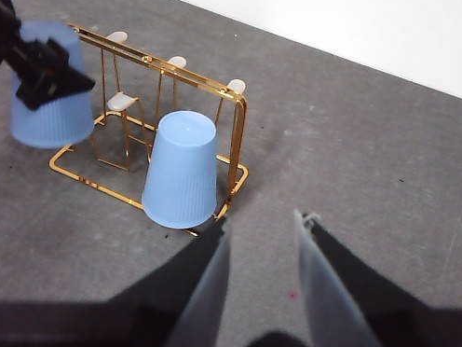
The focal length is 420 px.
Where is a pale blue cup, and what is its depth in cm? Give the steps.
Position in the image: (180, 189)
Edge pixels: (178, 111), (178, 228)
Span in pixels = 228 − 111 = 117 px
True span ≈ 12.2 cm
Distance from the camera = focal length × true span / span in pixels = 420 × 12.2 / 117 = 43.8 cm
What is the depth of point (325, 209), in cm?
55.3
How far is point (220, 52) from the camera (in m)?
0.766
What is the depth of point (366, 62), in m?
0.827
